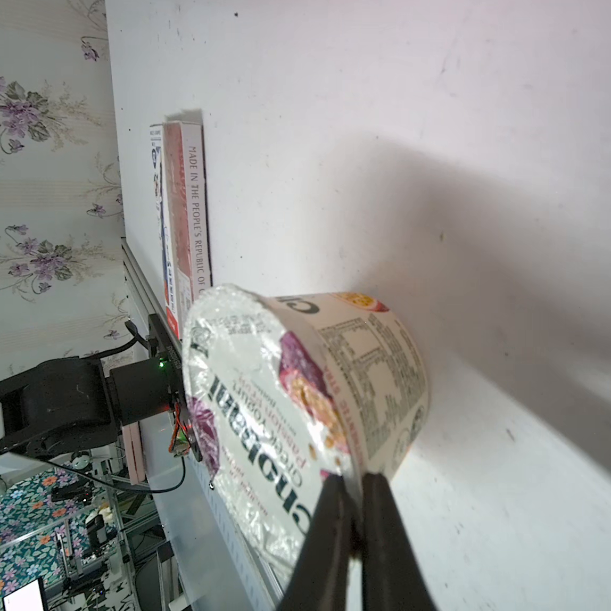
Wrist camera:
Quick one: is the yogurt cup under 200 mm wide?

Yes

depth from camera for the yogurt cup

87 mm

